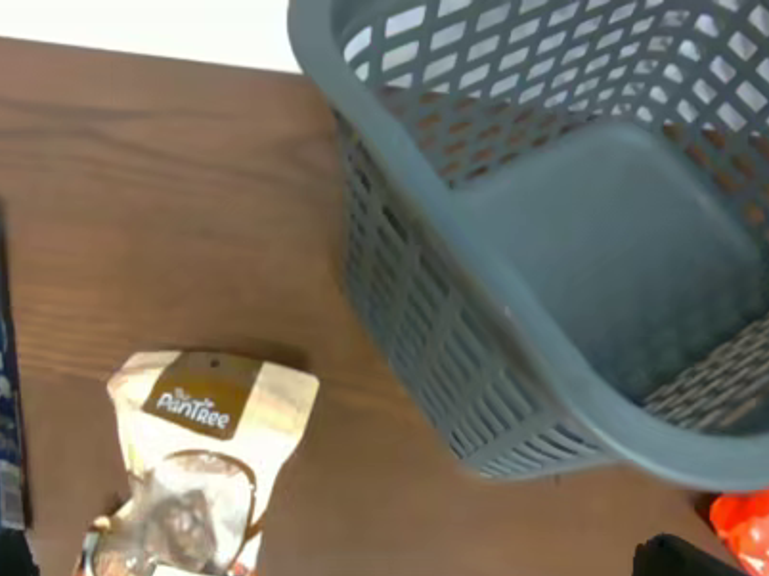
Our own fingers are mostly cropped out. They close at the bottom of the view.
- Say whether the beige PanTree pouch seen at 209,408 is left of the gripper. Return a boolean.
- true
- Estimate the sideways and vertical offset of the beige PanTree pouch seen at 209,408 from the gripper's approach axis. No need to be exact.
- Left: 9 cm, down: 16 cm.
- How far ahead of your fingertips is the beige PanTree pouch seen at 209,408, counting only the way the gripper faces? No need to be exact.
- Roughly 30 cm.
